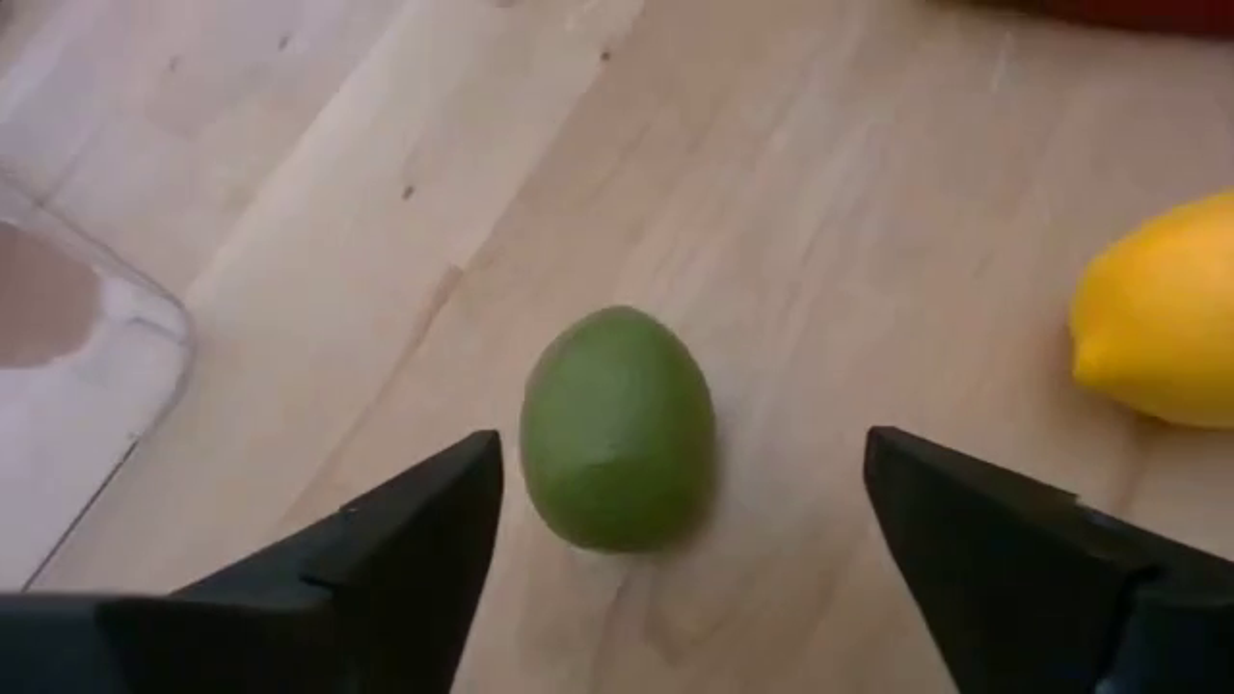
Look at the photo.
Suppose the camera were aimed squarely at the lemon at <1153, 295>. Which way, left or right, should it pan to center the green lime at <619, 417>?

Left.

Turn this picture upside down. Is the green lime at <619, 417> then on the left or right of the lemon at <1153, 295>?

Right.

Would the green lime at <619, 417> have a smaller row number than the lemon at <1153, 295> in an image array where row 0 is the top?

No.

